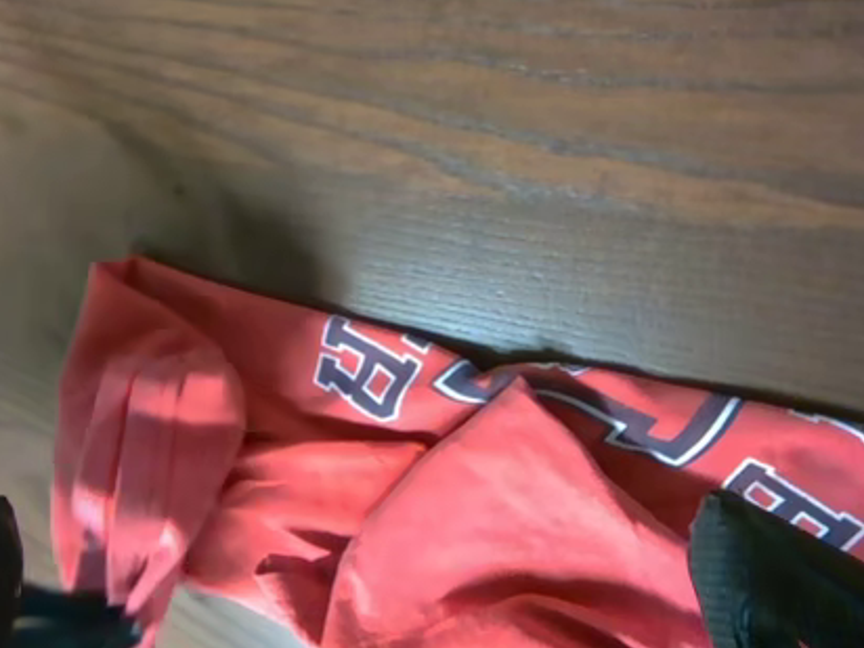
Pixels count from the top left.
Operator: Distance, please: fingertips to the coral-red garment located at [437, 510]. (in cm) A rough figure will do. Number only.
Robot: 19
